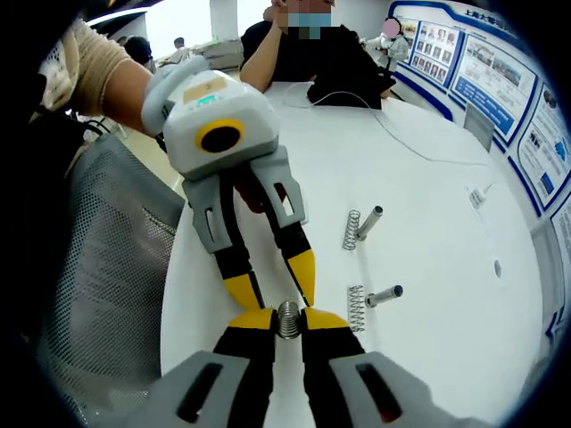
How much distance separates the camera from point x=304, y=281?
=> It's about 13.6 cm away.
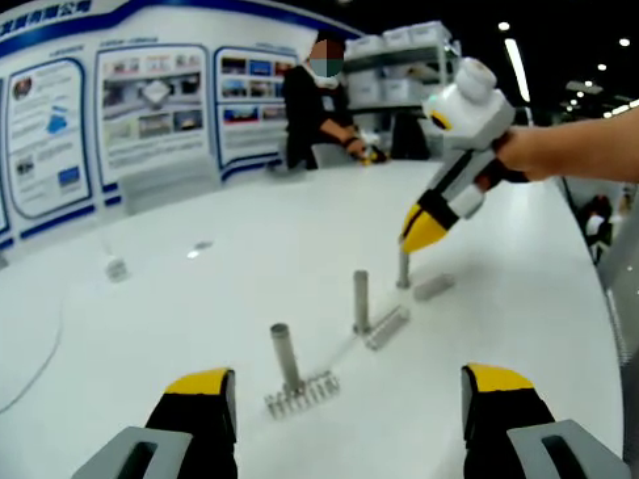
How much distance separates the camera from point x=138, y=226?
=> It's about 67.6 cm away.
